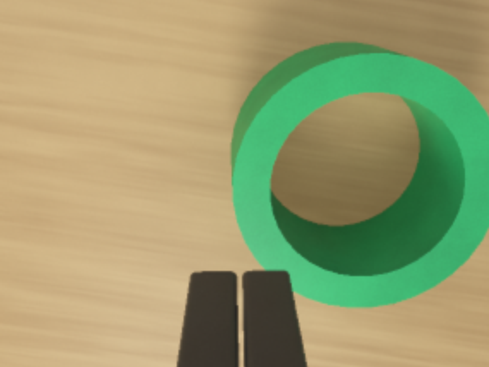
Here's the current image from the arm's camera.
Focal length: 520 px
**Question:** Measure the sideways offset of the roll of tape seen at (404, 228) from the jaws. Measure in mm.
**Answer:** The left-right offset of the roll of tape seen at (404, 228) with respect to the end effector is 75 mm to the right.

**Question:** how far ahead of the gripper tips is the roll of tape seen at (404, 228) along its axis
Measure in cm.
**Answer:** Looking down the gripper's axis, the fingertips are behind the roll of tape seen at (404, 228) by 10.6 cm.

